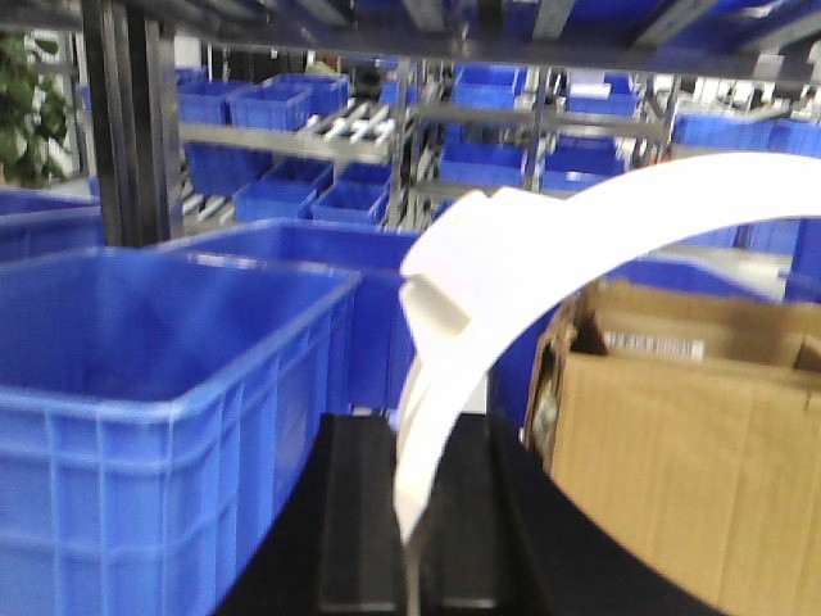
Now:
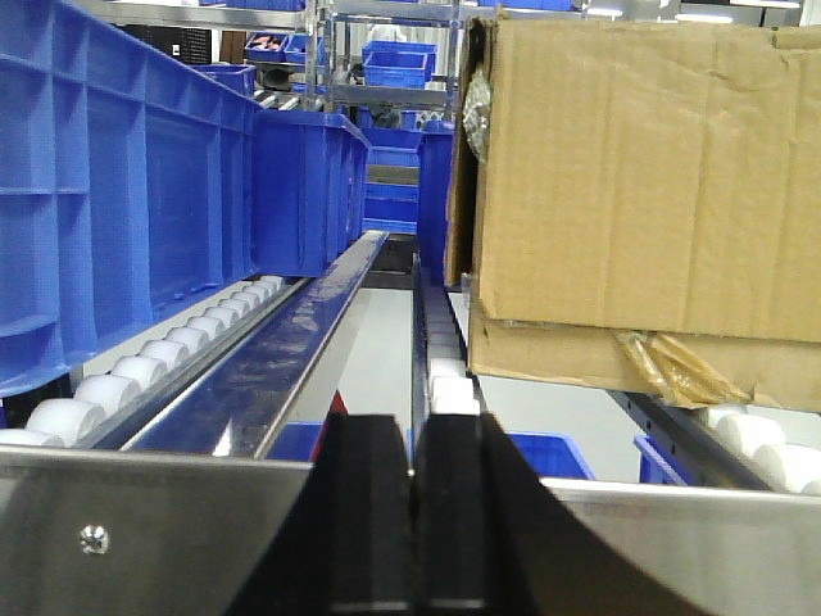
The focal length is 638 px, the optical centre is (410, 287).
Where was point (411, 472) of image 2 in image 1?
on the gripper
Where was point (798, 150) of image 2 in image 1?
out of view
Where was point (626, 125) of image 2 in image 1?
[673, 454]
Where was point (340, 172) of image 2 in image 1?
hidden
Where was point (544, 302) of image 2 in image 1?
hidden
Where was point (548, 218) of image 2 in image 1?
[602, 517]
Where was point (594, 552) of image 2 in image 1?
on the gripper
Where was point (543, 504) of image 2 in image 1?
on the gripper
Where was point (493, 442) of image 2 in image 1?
on the gripper
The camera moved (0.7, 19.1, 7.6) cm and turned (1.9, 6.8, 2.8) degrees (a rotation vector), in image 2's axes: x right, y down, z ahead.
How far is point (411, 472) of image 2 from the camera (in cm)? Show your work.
In image 1: it moves with the camera, so can't triangulate
Depth by eye ≈ 9.5 cm
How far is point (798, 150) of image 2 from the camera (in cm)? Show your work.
In image 1: out of view, so can't triangulate
Depth by eye ≈ 31.9 cm
